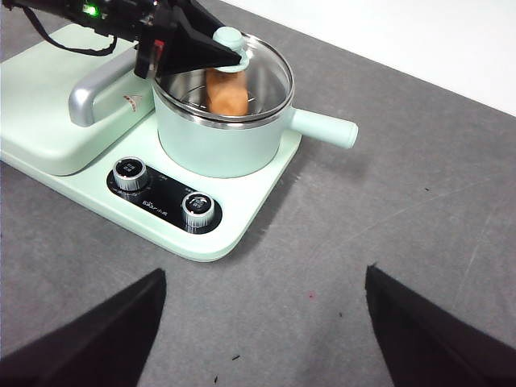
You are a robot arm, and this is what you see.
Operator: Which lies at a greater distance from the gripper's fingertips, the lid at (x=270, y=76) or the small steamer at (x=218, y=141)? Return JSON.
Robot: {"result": "lid"}
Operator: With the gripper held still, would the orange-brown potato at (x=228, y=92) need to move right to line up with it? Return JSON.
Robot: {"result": true}
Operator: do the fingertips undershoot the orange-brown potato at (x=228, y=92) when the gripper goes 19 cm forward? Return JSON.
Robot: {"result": true}
